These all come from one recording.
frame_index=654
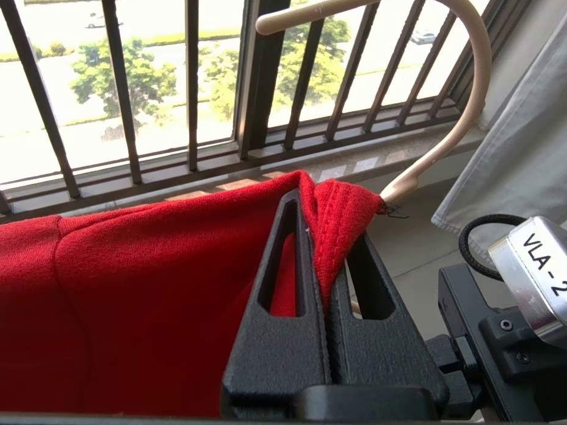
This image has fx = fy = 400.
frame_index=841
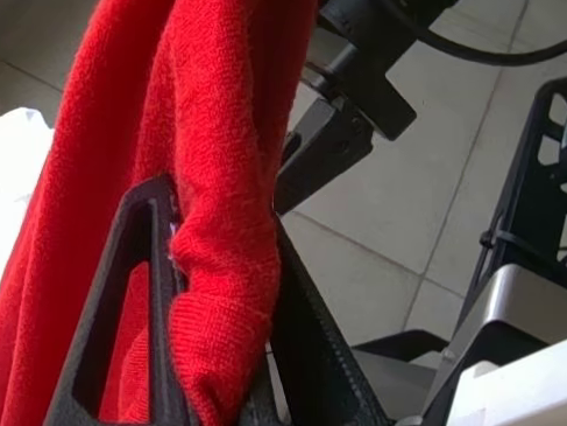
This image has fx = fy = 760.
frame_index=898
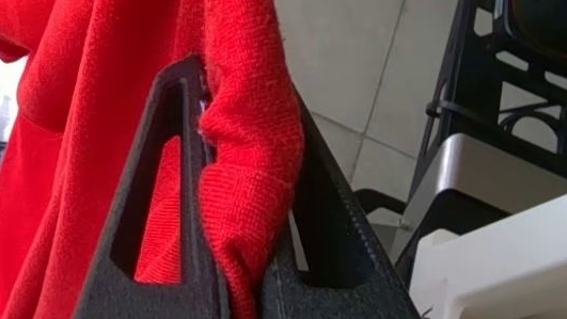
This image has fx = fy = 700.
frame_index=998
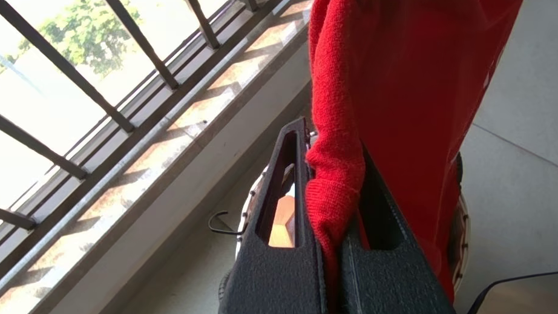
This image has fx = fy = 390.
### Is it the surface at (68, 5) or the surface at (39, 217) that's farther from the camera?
The surface at (39, 217)

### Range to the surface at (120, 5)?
64 cm

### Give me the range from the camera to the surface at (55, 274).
76 cm

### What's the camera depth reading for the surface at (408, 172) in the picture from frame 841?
139 cm

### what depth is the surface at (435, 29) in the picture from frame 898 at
142 cm

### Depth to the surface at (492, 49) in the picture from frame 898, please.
65 cm

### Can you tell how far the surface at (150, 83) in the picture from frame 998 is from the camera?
85 cm

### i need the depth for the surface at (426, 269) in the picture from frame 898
54 cm

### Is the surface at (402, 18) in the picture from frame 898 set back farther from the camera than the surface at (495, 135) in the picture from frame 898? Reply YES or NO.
YES

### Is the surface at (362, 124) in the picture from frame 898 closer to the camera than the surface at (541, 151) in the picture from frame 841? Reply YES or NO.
NO

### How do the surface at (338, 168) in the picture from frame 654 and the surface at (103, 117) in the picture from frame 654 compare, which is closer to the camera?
The surface at (103, 117) in the picture from frame 654

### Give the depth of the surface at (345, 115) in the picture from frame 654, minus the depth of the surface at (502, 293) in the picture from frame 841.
52 cm

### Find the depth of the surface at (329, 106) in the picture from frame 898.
126 cm

